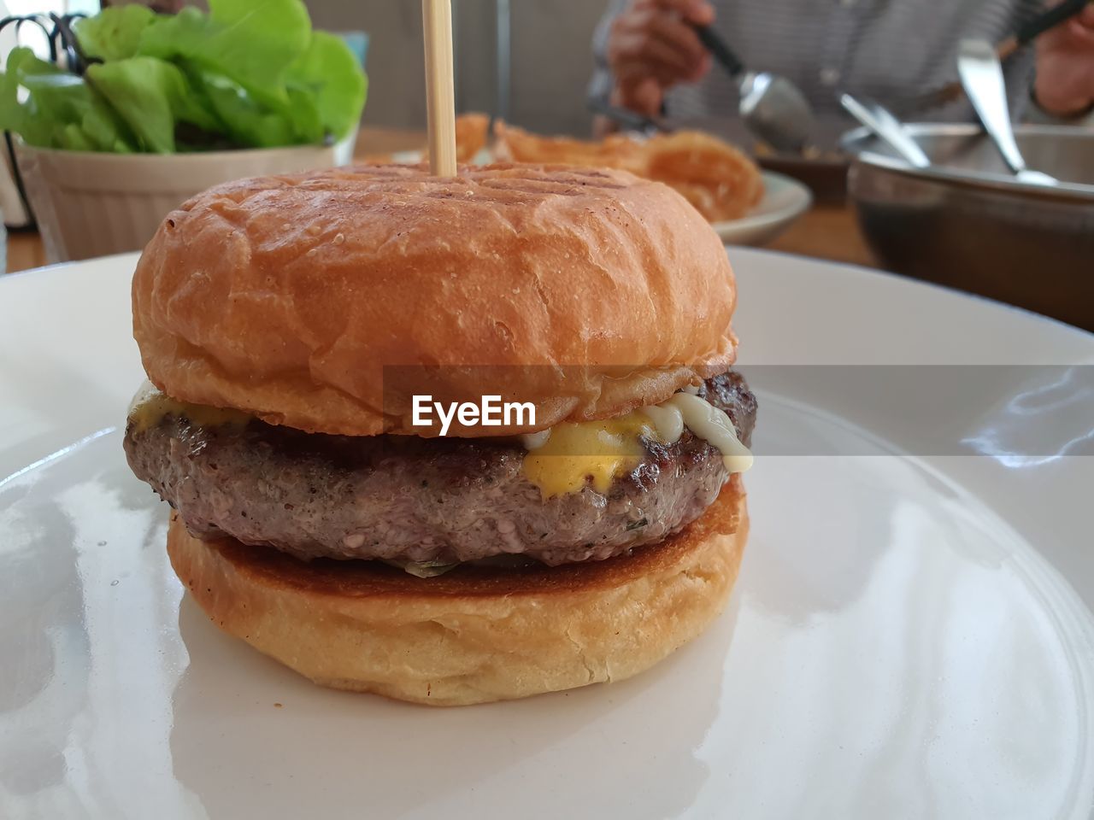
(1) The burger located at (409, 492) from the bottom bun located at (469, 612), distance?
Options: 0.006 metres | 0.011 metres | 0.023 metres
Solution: 0.023 metres
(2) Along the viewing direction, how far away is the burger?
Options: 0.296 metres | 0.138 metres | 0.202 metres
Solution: 0.202 metres
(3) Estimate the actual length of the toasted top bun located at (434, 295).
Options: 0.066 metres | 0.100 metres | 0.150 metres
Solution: 0.100 metres
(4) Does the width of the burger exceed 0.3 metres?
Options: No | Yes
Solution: No
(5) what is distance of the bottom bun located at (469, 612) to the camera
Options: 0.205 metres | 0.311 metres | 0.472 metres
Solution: 0.205 metres
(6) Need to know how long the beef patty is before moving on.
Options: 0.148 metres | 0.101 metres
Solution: 0.101 metres
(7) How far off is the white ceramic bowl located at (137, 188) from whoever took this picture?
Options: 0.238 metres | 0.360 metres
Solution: 0.360 metres
